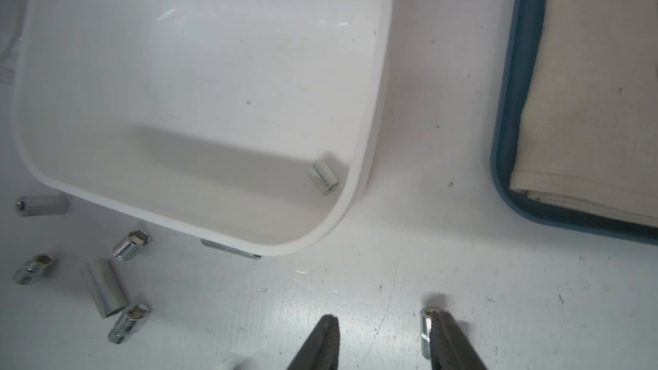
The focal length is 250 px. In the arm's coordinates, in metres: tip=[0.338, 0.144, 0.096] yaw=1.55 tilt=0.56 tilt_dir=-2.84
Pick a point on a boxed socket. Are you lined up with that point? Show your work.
Boxed socket: pixel (324, 179)
Spot straight below the gripper: (391, 264)
Error right in the image ≈ -0.046 m
Error up in the image ≈ 0.055 m
Image right, in the arm's axes = (cos(yaw), sin(yaw)) = (cos(1.55), sin(1.55)) = (0.021, 1.000)
Image up, in the arm's axes = (-sin(yaw), cos(yaw)) = (-1.000, 0.021)
Move = error right · image right + error up · image up = -0.046 · (0.021, 1.000) + 0.055 · (-1.000, 0.021) = (-0.056, -0.045) m
Goal = tip + move = (0.338, 0.144) + (-0.056, -0.045) = (0.282, 0.099) m
Length of the move = √((-0.056)² + (-0.045)²) = 0.072 m
Lined up (within 0.02 m)? 0.072 ≥ 0.02, so no
